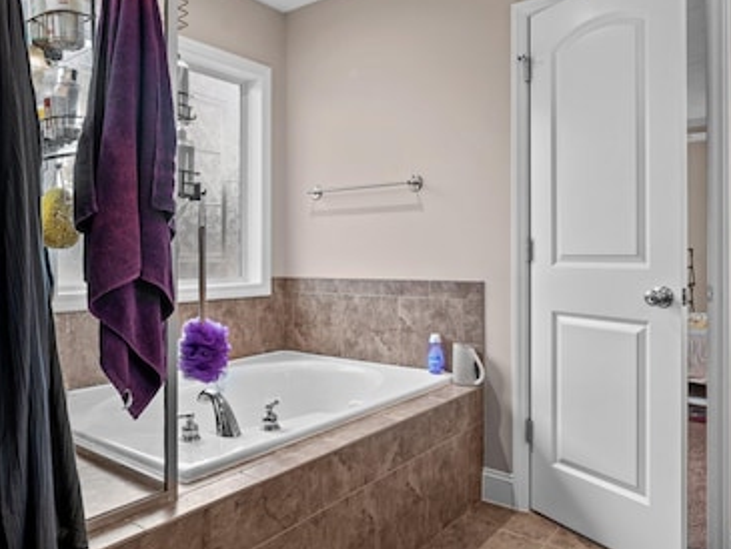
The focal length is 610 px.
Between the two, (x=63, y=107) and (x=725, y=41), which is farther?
(x=725, y=41)

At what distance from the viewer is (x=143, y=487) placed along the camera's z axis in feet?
4.63

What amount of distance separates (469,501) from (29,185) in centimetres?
217

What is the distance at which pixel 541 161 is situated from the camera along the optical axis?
2483 mm

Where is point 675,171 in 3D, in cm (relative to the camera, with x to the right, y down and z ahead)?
(97, -33, 203)

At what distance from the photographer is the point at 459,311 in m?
2.78

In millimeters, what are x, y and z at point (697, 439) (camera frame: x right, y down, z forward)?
(1864, 925, 3777)

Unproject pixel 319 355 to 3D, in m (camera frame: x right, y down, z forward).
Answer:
(-0.25, 0.41, 3.19)

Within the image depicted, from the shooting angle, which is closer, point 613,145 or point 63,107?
point 63,107

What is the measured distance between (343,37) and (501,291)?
151 centimetres

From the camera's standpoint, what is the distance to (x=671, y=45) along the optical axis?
2019mm

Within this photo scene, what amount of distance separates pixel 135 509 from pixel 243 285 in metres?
1.83

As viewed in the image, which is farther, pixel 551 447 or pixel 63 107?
pixel 551 447

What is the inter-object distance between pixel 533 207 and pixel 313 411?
1374mm

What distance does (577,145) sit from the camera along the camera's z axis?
7.68ft

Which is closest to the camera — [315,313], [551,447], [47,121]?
[47,121]

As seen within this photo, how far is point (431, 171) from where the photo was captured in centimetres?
284

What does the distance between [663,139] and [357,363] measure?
64.5 inches

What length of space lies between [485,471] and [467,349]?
52 cm

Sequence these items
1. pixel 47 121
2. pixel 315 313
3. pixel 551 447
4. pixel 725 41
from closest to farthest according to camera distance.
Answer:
pixel 47 121 < pixel 725 41 < pixel 551 447 < pixel 315 313

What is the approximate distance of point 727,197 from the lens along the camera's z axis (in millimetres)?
2133

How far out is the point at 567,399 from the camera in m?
2.44

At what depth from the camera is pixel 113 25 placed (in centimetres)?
124
